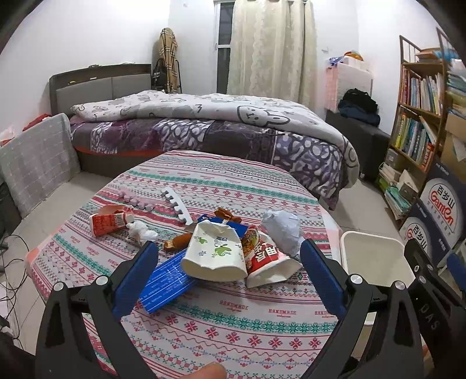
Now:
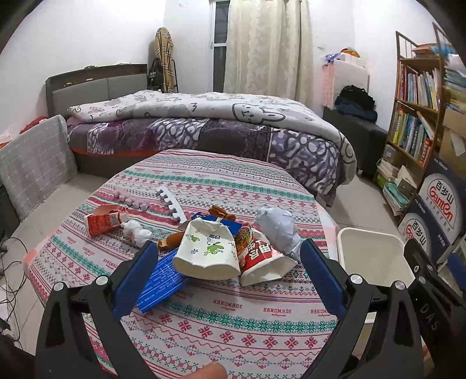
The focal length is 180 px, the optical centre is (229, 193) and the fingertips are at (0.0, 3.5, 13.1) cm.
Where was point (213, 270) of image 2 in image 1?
[220, 272]
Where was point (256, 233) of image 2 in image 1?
[263, 235]
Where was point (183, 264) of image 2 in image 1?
[191, 266]
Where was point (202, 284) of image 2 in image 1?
[209, 286]
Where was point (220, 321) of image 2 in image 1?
[226, 322]
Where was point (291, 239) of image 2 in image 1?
[297, 242]
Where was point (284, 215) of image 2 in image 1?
[291, 218]
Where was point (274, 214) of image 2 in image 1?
[280, 217]
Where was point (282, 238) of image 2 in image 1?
[287, 241]
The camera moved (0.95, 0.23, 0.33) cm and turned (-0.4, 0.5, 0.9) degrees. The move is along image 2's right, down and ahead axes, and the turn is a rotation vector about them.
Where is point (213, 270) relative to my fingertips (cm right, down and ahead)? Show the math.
Same point in image 1: (220, 272)
Lens distortion: small
With the camera's turn undone = (220, 272) rotated by (0.4, -0.5, -0.9) degrees = (220, 271)
Parallax in x = 220 - 213 = 7 px, too small to triangulate
Depth ≈ 20.6 cm
Right of the camera ≈ -2.0 cm
Down from the camera ≈ 9.5 cm
Offset = (right, down, depth) - fingertips = (-2.0, 9.5, 20.6) - (0.0, 3.5, 13.1) = (-2.0, 6.0, 7.5) cm
Between the fingers? no
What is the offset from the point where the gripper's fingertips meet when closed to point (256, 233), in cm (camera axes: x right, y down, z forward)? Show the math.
Same point in image 1: (263, 235)
Lens distortion: small
With the camera's turn undone = (263, 235) rotated by (0.4, -0.5, -0.9) degrees = (262, 233)
Parallax in x = 262 - 256 = 6 px, too small to triangulate
Depth ≈ 26.6 cm
Right of the camera ≈ 4.1 cm
Down from the camera ≈ 6.1 cm
Offset = (right, down, depth) - fingertips = (4.1, 6.1, 26.6) - (0.0, 3.5, 13.1) = (4.1, 2.6, 13.5) cm
Between the fingers? no
